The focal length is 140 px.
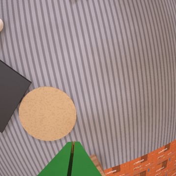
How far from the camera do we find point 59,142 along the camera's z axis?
0.729ft

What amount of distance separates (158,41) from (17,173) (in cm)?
36.6

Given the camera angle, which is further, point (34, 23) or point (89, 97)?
point (89, 97)

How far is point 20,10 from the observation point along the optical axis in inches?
6.75

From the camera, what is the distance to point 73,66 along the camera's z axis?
0.204 m

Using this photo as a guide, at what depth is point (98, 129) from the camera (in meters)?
0.232

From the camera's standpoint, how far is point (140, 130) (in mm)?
251

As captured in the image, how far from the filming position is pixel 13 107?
0.621 feet

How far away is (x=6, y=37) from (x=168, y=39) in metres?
0.281

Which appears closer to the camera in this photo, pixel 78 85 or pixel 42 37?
pixel 42 37

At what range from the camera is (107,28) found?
0.665 ft

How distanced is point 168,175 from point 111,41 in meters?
2.204

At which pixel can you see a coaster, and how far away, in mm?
(47, 113), 205 mm

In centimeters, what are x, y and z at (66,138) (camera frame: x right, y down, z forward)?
(-3.5, 8.5, 22.3)

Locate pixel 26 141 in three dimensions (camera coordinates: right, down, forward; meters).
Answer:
(-0.103, 0.091, 0.211)

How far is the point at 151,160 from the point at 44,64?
1.661 meters

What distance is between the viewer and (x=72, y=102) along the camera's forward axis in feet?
0.687
